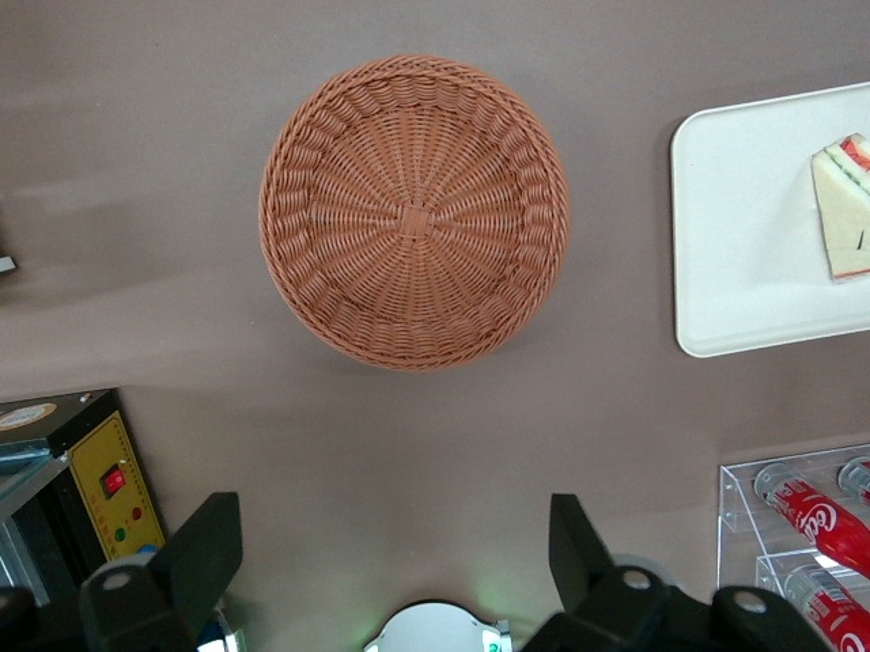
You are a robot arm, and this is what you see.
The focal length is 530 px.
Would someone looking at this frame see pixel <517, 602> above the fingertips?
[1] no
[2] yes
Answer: 1
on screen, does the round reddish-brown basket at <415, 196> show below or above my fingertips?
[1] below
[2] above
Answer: 2
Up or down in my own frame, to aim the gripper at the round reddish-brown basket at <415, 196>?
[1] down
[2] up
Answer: 2
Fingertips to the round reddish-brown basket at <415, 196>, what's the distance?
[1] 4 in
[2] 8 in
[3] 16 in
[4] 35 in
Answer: 3
